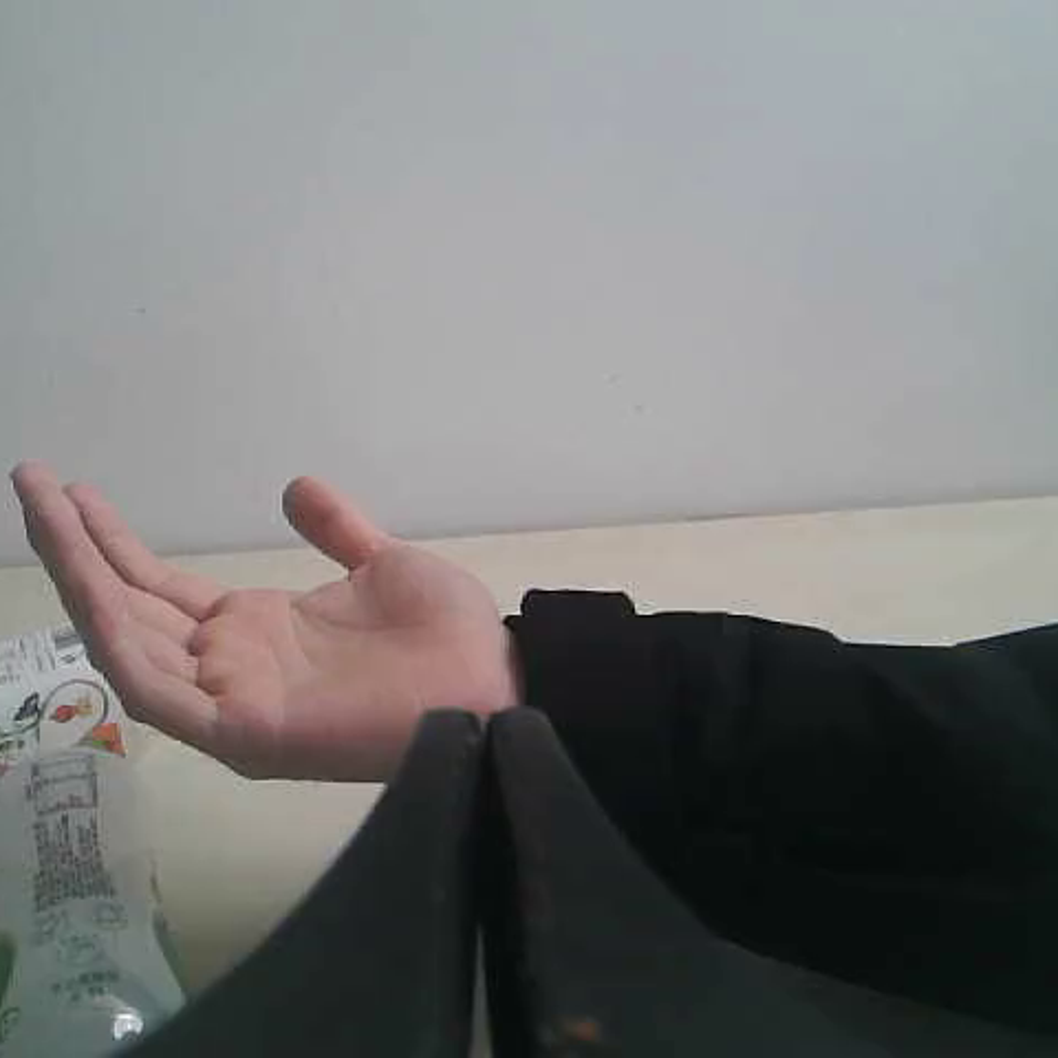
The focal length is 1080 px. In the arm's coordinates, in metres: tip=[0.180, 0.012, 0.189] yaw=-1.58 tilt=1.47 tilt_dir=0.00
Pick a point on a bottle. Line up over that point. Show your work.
Bottle: pixel (76, 968)
Going straight down, the gripper lands: below the picture
Gap right in the picture ≈ -0.127 m
Gap up in the picture ≈ 0.126 m
Picture right, in the arm's axes = (cos(yaw), sin(yaw)) = (cos(-1.58), sin(-1.58)) = (-0.009, -1.000)
Picture up, in the arm's axes = (-sin(yaw), cos(yaw)) = (1.000, -0.009)
Move = gap right × picture right + gap up × picture up = -0.127 × (-0.009, -1.000) + 0.126 × (1.000, -0.009) = (0.127, 0.126) m
Target = tip + move = (0.180, 0.012) + (0.127, 0.126) = (0.307, 0.138) m
Distance to move = √(0.127² + 0.126²) = 0.179 m
Lined up to begin with (within 0.02 m)? 0.179 ≥ 0.02, so no
